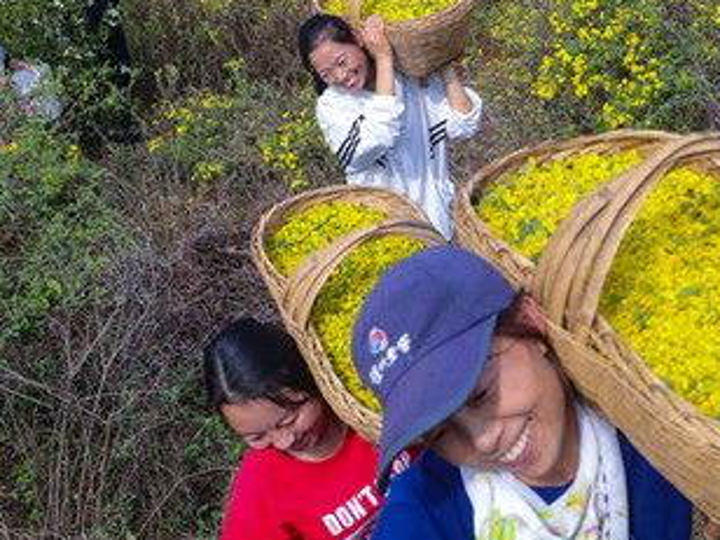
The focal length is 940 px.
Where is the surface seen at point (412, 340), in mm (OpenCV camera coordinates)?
(73, 97, 1271)

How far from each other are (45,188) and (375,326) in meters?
2.70

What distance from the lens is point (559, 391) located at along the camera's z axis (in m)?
1.34

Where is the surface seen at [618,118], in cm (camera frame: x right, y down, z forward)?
(99, -57, 362)

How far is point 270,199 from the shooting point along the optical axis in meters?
4.38

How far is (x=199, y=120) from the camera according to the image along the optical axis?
494 cm

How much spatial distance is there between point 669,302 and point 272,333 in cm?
89

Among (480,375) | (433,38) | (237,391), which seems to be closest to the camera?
(480,375)

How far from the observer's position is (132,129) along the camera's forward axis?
18.3 feet

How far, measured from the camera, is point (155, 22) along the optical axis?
6.49 metres

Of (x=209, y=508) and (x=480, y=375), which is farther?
(x=209, y=508)

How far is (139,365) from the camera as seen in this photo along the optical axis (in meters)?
3.30

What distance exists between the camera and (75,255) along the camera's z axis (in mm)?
3505

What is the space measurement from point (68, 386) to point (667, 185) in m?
2.17

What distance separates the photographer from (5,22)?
552 cm

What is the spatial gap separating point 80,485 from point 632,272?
211 cm

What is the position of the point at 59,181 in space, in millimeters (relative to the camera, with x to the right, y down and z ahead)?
(-1121, -316, 3772)

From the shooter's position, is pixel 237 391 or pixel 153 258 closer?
pixel 237 391

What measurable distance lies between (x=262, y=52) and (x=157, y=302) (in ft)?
9.88

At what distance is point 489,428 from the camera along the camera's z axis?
1.27 metres

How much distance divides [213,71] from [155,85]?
0.38 meters

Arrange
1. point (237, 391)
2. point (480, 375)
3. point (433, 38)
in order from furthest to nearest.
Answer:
point (433, 38) → point (237, 391) → point (480, 375)

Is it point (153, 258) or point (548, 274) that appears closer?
point (548, 274)
